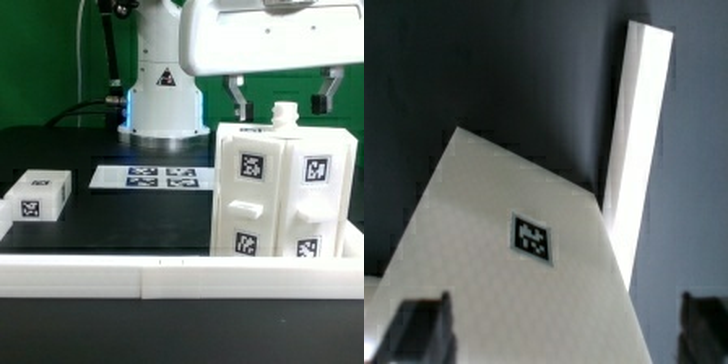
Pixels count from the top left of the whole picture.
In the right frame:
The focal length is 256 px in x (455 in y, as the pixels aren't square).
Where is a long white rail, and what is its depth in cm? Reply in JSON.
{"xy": [640, 114], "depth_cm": 18.5}
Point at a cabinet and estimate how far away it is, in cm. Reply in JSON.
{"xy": [527, 244], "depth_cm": 13.9}
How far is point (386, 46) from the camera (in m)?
0.188
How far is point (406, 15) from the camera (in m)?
0.185
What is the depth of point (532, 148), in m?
0.214
